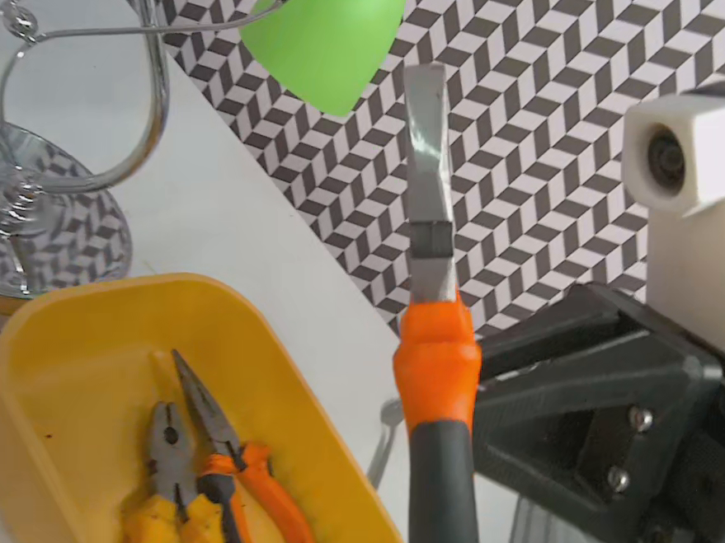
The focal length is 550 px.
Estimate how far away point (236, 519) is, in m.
0.325
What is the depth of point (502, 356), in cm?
18.9
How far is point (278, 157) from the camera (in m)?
0.693
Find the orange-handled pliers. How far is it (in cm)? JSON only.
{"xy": [439, 353], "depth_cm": 13.4}
